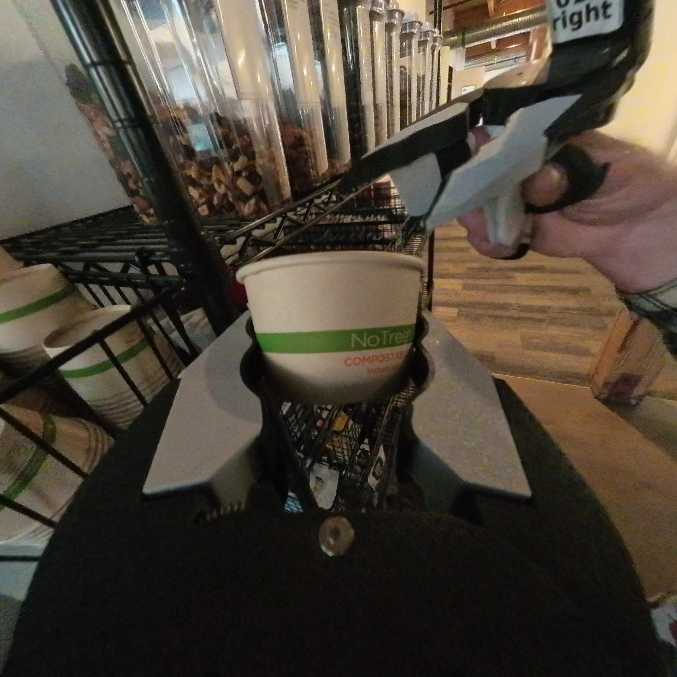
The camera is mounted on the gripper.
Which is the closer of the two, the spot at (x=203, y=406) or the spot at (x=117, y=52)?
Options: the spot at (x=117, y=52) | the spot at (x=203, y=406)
the spot at (x=203, y=406)
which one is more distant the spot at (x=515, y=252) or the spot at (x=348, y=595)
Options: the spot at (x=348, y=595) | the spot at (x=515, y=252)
the spot at (x=515, y=252)
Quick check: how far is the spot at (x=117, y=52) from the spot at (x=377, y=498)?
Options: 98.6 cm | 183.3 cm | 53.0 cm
98.6 cm
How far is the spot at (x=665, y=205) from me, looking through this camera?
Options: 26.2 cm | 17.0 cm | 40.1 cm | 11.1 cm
17.0 cm
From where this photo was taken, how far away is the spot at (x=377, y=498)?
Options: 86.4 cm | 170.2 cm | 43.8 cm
86.4 cm
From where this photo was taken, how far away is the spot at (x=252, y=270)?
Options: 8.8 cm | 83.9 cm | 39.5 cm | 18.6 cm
8.8 cm
